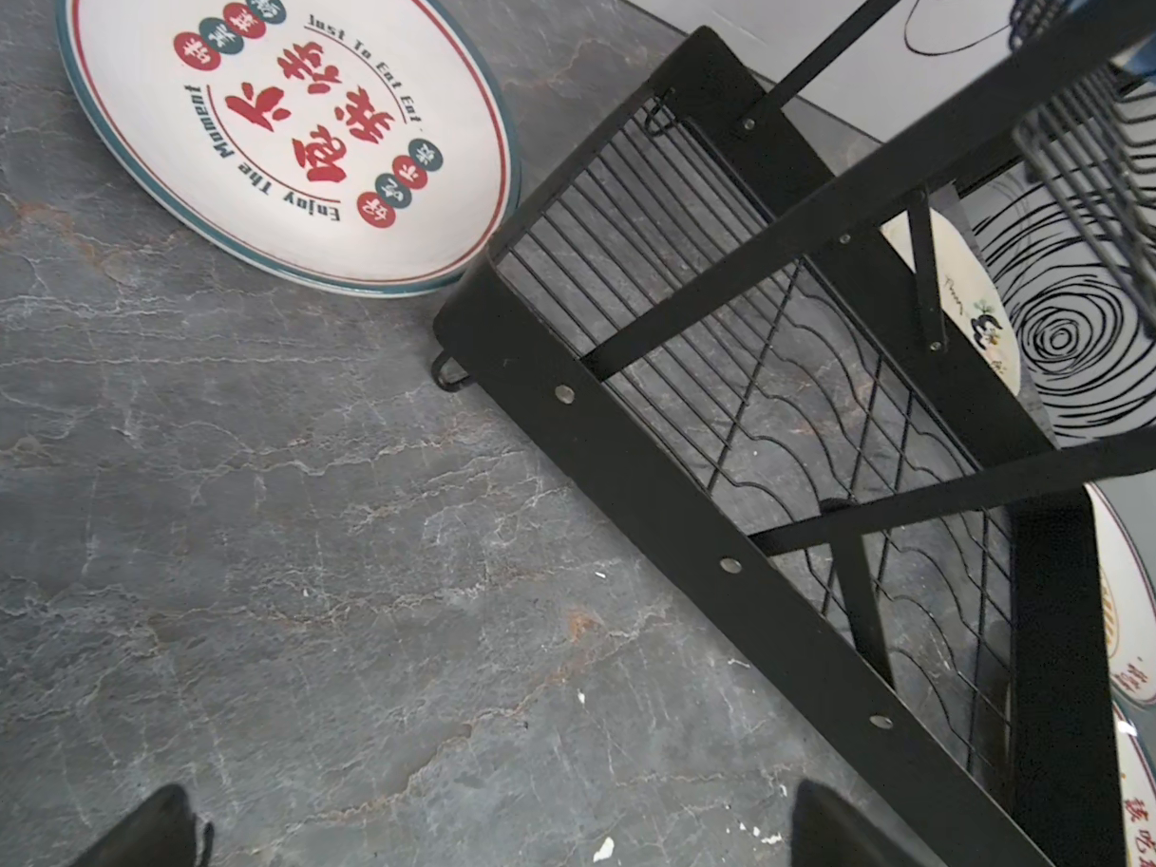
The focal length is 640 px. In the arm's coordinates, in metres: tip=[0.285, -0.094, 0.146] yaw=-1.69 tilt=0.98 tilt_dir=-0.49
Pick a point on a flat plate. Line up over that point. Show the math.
Flat plate: at (283, 97)
Going straight down, the gripper lands at: (279, 784)
Offset right in the picture: about -0.036 m
Offset up in the picture: about 0.265 m
Picture right, in the arm's axes = (cos(yaw), sin(yaw)) = (cos(-1.69), sin(-1.69)) = (-0.119, -0.993)
Picture up, in the arm's axes = (-sin(yaw), cos(yaw)) = (0.993, -0.119)
Move = offset right * picture right + offset up * picture up = -0.036 * (-0.119, -0.993) + 0.265 * (0.993, -0.119) = (0.267, 0.004) m
Target = tip + move = (0.285, -0.094) + (0.267, 0.004) = (0.552, -0.090) m
Distance to move = sqrt(0.267^2 + 0.004^2) = 0.267 m
Lined up to begin with (within 0.02 m)? 0.267 >= 0.02, so no
